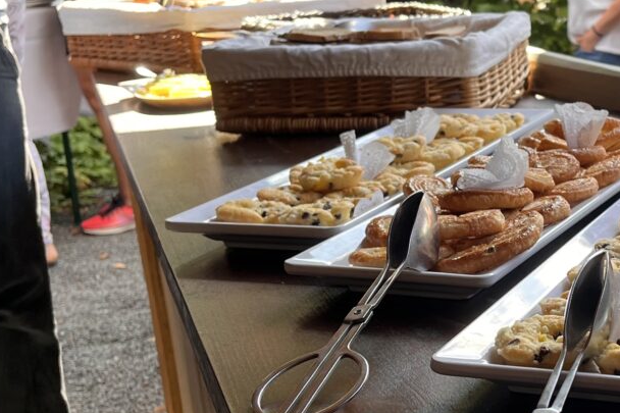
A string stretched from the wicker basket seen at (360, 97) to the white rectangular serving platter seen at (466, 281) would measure 0.79 m.
